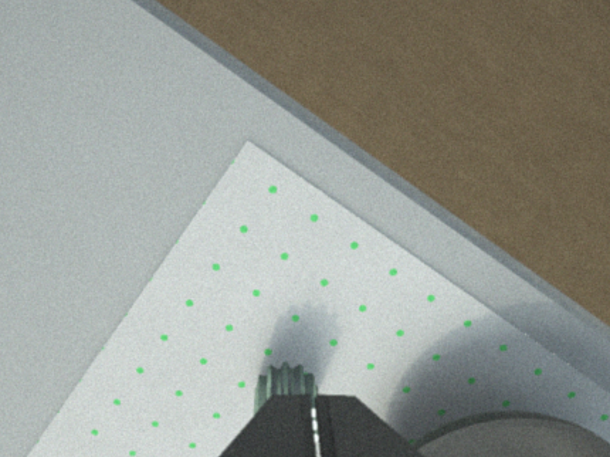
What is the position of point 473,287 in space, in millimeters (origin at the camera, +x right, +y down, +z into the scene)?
(60, 21, 218)

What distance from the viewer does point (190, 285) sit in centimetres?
21.2

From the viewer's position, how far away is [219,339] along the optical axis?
0.720 ft

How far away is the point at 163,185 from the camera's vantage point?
0.656ft

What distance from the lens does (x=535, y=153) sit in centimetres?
104.8

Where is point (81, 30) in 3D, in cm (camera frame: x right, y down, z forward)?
(-7.0, -6.2, 18.3)

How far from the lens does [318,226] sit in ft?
0.68

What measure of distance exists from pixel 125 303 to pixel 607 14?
100.9 centimetres

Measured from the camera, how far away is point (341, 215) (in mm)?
206

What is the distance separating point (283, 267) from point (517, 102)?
91.2 centimetres

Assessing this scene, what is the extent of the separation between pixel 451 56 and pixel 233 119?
871 mm

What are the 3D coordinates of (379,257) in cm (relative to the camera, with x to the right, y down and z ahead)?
(2.6, 1.0, 21.1)

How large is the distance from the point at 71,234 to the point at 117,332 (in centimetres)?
4.1

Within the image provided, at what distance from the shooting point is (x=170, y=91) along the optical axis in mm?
190

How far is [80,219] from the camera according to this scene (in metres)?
0.20

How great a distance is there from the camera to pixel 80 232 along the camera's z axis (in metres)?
0.20
